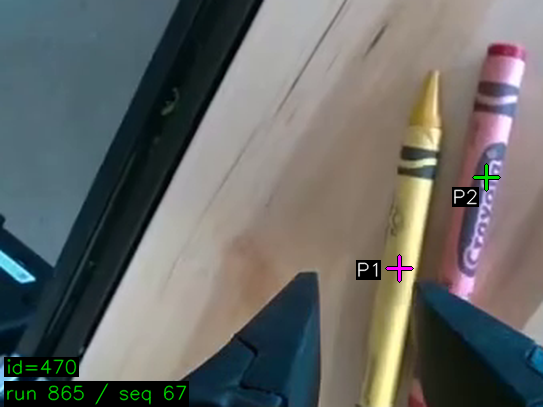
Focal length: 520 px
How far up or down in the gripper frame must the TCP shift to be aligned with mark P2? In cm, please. Relative to where the jaws point in the wrist view, mark P2 is 2.2 cm up.
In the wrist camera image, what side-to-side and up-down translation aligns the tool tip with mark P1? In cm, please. To aim the arm at mark P1, jog it 0.6 cm to the right and 0.0 cm up.
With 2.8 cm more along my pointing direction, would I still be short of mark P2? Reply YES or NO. NO.
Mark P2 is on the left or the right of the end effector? To grasp mark P2, the jaws have to slide right.
